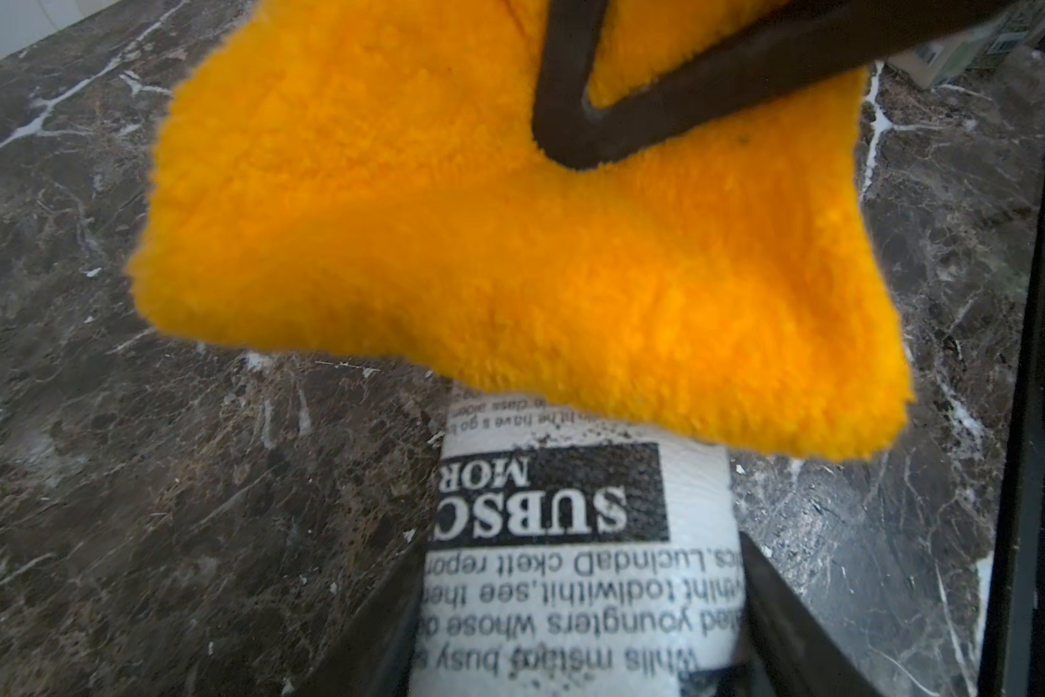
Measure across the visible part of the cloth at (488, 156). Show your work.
Physical size ≈ 11.6 cm
Opposite edges: (175, 95), (864, 231)
Size in pixels = √((864 - 175)² + (231 - 95)²) = 702 px
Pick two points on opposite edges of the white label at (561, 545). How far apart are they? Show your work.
Physical size ≈ 5.4 cm
Opposite edges: (429, 545), (738, 545)
Size in pixels = 738 - 429 = 309 px
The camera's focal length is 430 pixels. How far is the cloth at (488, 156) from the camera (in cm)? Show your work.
Depth = focal length × physical size / size in pixels = 430 × 11.6 / 702 = 7.1 cm
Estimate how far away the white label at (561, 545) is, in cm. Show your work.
Depth = focal length × physical size / size in pixels = 430 × 5.4 / 309 = 7.5 cm
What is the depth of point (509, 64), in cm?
8.7
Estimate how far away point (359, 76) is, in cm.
7.9
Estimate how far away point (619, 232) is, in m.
0.077
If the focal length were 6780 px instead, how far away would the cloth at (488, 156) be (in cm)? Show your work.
Depth = focal length × physical size / size in pixels = 6780 × 11.6 / 702 = 112.0 cm
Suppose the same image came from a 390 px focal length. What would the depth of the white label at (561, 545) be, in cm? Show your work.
Depth = focal length × physical size / size in pixels = 390 × 5.4 / 309 = 6.8 cm
